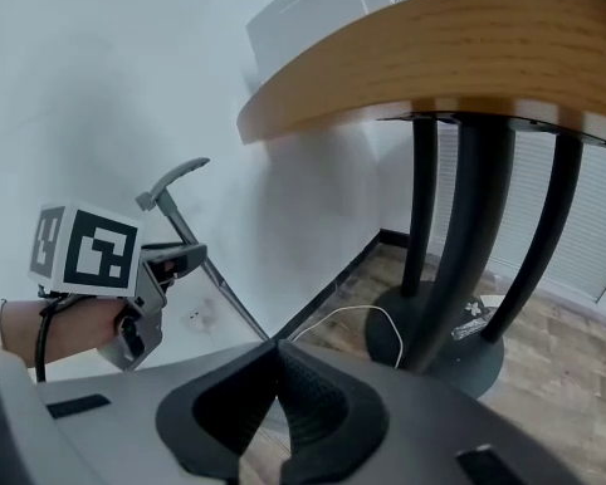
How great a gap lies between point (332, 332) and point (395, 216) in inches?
27.55

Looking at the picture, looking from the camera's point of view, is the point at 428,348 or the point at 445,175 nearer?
the point at 428,348

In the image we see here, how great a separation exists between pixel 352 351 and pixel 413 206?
1.776ft

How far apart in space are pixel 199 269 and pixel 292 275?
1.049ft

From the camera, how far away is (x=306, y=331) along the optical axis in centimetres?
71.8

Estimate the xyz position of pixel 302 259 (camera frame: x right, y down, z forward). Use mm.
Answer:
(-2, 59, 662)

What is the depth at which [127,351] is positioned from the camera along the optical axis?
0.123m

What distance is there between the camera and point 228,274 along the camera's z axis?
468mm

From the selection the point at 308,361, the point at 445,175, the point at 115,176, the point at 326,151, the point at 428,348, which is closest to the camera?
the point at 308,361

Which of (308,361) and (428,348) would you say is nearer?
(308,361)

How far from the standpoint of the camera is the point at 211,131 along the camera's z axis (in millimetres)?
358

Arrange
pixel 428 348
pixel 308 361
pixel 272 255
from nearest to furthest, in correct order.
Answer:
pixel 308 361 → pixel 428 348 → pixel 272 255

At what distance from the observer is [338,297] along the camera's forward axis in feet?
2.754

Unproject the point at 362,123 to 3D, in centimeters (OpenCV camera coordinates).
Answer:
(27.4, -52.7, 76.5)

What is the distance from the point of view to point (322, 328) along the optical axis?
716 millimetres

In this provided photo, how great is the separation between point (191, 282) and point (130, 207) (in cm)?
21.5

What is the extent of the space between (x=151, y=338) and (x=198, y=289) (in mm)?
280

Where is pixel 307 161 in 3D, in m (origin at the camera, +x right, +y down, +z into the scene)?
(0.017, -0.258, 0.582)

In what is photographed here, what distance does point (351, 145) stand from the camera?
2.401ft

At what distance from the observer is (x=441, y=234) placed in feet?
2.816

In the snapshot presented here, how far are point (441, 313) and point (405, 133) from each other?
815 millimetres

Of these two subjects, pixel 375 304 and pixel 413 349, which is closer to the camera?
pixel 413 349

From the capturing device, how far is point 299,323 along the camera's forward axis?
0.735 meters
